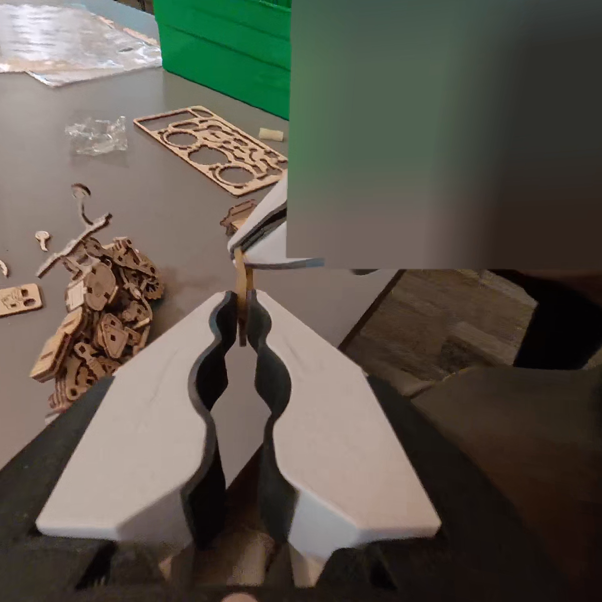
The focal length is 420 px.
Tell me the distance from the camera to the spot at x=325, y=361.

Approx. 10.1 cm

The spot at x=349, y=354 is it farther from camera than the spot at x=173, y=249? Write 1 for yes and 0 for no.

1

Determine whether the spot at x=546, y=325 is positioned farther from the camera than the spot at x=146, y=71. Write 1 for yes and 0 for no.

0

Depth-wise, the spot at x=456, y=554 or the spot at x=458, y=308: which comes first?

The spot at x=456, y=554

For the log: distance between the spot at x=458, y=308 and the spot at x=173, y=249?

Approx. 136.7 cm

